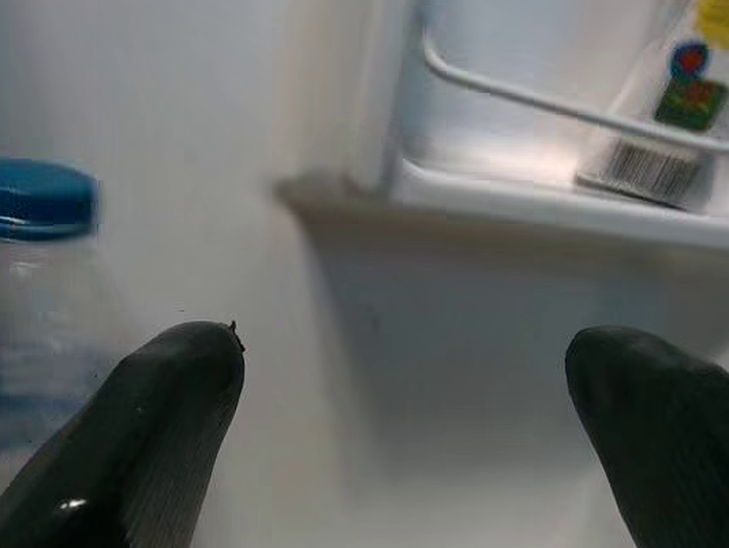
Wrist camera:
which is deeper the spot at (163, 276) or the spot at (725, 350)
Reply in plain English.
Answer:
In this photo, of the spot at (163, 276) and the spot at (725, 350), the more distant one is the spot at (725, 350).
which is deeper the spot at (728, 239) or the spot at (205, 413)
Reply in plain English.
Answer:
In this photo, of the spot at (728, 239) and the spot at (205, 413), the more distant one is the spot at (728, 239).
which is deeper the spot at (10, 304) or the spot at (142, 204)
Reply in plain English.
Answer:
In this photo, of the spot at (10, 304) and the spot at (142, 204), the more distant one is the spot at (142, 204).
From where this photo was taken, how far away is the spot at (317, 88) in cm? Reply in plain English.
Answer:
The distance from the camera to the spot at (317, 88) is 17.7 centimetres.
